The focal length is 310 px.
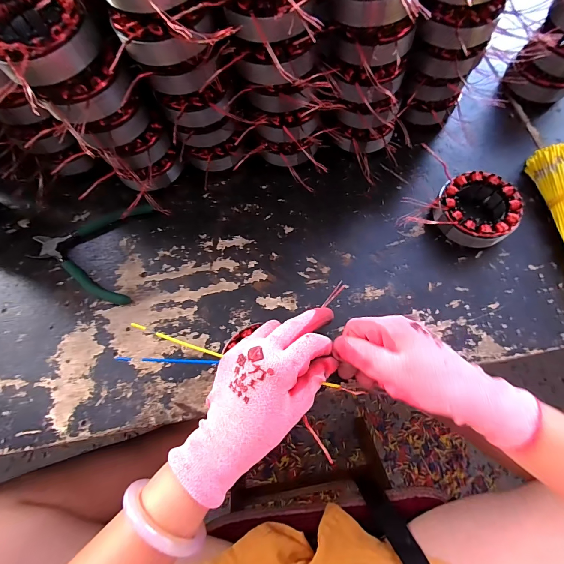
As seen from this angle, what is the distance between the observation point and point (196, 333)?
13.66 inches

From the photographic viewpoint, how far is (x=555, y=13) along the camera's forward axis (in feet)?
1.146

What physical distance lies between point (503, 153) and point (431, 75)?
0.498 ft

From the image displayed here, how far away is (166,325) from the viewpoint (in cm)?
35.0

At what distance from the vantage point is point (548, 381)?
32.19 inches

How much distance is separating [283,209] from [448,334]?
9.58 inches

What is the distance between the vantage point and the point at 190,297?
36.2 centimetres

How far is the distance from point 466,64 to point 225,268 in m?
0.362

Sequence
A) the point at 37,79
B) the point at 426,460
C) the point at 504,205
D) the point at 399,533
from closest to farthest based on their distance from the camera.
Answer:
the point at 37,79
the point at 504,205
the point at 399,533
the point at 426,460

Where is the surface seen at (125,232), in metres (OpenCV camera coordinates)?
(-0.202, -0.066, 0.400)

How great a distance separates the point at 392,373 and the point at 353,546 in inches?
11.19

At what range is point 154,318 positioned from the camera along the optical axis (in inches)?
13.92

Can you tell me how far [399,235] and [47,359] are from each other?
16.75 inches

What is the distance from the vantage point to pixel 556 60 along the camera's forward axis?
14.48 inches

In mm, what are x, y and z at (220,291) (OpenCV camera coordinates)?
(-71, 10, 363)

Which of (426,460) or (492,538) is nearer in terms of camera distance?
(492,538)

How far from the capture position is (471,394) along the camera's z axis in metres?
0.220

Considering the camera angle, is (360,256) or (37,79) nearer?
(37,79)

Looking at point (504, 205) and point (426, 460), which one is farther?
point (426, 460)

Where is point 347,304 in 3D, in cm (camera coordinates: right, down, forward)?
(7.4, 2.4, 34.8)

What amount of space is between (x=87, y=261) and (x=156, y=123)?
7.37 inches

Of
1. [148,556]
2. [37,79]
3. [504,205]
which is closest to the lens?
[148,556]

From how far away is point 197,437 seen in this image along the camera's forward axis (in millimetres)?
246
